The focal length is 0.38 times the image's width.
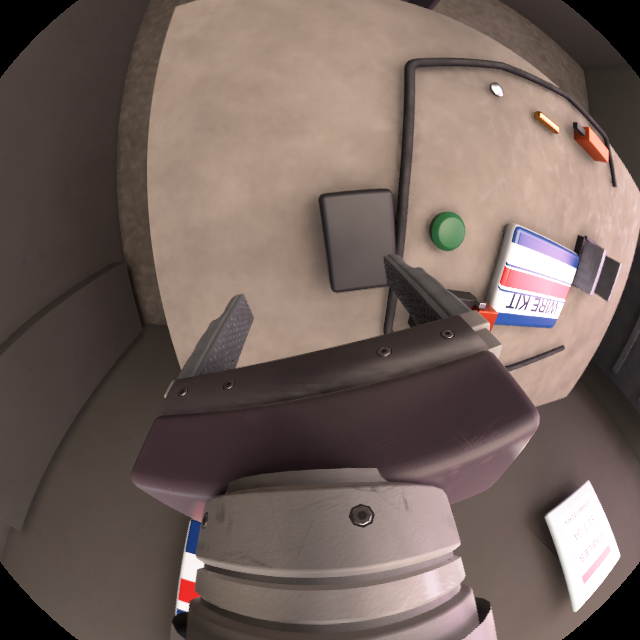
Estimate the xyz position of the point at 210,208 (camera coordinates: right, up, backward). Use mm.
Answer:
(-152, 155, -287)

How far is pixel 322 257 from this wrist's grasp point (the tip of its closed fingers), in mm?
162

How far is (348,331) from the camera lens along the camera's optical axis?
15.67 inches

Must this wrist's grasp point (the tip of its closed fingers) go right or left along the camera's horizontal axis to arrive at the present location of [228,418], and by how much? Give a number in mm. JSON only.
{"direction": "left", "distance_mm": 22}

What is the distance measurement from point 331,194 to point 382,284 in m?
0.132

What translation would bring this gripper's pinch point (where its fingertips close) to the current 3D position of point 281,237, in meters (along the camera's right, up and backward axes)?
(-0.049, 0.088, -0.132)

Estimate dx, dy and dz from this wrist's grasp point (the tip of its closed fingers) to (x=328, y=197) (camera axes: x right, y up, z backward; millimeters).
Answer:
(13, 115, -68)

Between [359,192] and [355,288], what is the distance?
0.122 metres

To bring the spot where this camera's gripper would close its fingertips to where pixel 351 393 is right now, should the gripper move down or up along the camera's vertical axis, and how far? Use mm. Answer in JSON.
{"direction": "down", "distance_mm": 43}

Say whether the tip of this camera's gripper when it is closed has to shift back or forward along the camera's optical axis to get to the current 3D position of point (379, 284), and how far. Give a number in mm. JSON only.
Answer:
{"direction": "forward", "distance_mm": 125}

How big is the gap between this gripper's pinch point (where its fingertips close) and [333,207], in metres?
0.129

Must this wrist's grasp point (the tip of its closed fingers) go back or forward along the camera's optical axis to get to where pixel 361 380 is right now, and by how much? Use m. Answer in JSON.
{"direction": "back", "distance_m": 0.122}

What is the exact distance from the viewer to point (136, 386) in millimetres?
787

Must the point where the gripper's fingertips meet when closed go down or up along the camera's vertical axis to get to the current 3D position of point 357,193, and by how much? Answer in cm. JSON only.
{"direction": "up", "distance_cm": 12.1}

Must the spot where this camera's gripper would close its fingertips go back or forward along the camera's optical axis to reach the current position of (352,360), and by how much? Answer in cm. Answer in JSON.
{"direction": "back", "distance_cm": 11.5}

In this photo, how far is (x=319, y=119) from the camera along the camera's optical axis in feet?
0.769

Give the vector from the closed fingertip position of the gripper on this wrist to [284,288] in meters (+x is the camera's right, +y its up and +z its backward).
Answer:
(-0.049, 0.022, -0.171)

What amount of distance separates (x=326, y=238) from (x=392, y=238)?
0.268ft

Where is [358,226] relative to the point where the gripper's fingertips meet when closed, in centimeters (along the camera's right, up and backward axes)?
(4.9, 8.6, -8.5)

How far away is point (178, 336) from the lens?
392mm
